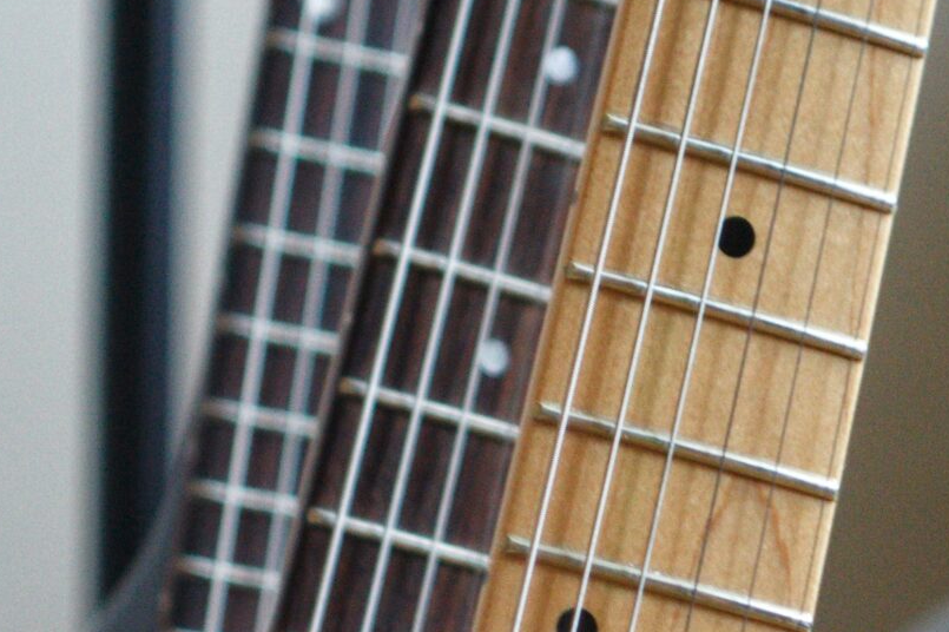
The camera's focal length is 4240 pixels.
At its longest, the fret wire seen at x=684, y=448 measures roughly 0.050 meters.
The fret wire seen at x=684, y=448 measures 0.003 meters across.
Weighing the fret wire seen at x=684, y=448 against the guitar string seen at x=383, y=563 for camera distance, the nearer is the fret wire.
